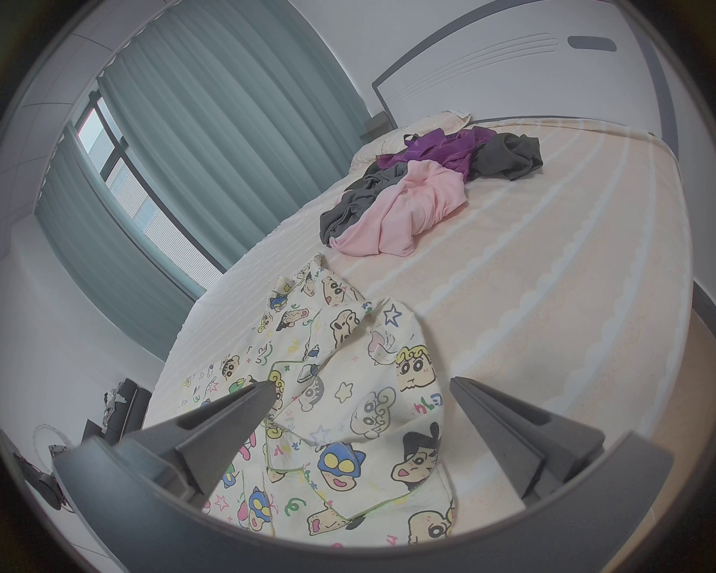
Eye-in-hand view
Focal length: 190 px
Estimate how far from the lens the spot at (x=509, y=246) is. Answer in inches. 7.6 in
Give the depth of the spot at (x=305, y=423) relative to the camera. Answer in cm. 18.0 cm
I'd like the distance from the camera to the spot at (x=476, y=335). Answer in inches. 6.1 in
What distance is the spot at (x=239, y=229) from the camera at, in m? 1.378 m
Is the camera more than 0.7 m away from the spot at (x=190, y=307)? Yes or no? yes
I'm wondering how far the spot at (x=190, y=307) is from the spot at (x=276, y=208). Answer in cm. 127.0 cm
